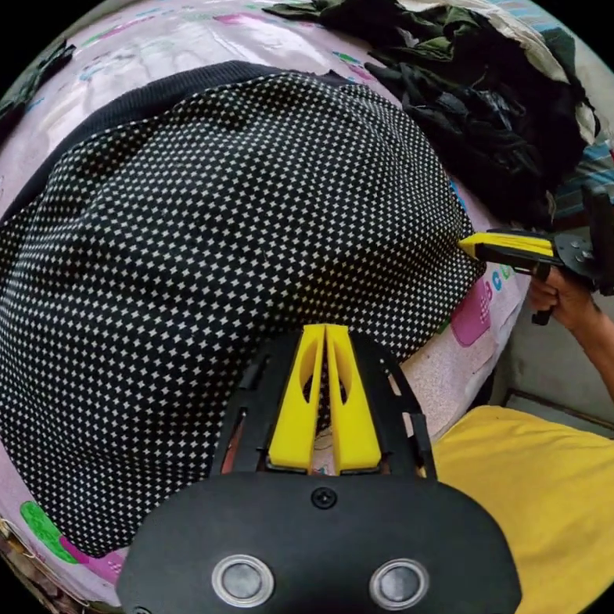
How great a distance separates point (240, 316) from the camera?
13.1 cm

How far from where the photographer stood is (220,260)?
0.429ft

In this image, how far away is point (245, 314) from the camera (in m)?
0.132

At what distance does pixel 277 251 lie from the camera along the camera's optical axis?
142mm

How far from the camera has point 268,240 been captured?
141mm

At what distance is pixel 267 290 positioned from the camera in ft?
0.448

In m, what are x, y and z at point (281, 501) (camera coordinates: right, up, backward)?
(-0.007, -0.047, -0.040)

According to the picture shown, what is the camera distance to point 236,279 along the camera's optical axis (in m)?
0.132

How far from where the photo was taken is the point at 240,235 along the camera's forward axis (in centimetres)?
13.7

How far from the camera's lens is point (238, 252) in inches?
5.34
